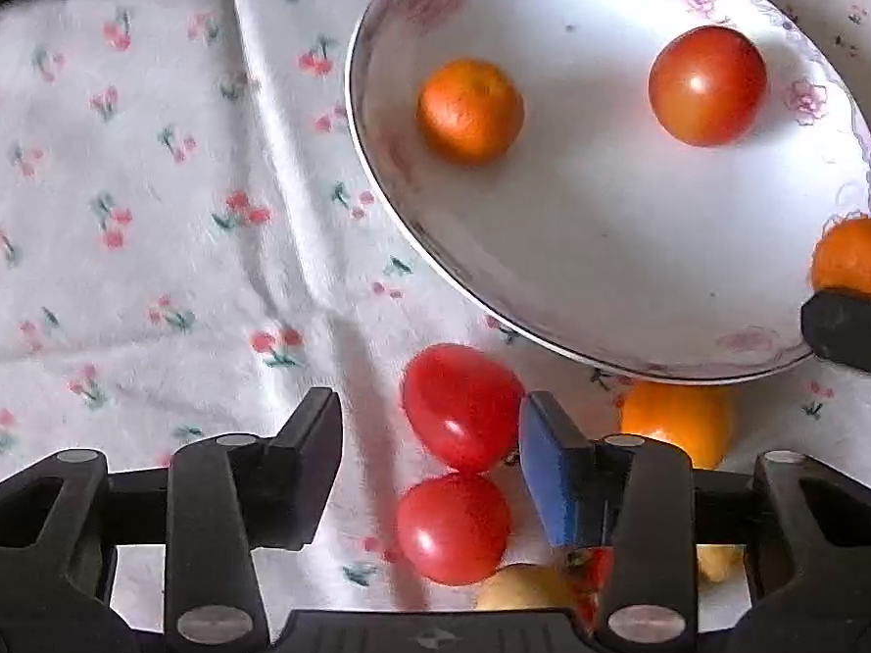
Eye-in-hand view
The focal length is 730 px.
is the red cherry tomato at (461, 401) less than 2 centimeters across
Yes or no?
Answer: No.
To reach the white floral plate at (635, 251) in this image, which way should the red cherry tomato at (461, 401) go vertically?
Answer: Up.
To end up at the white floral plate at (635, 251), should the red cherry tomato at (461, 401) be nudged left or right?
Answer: Right.
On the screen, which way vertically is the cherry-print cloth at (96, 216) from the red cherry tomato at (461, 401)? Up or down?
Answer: Up.
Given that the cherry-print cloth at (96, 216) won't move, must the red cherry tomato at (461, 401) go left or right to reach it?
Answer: Left.
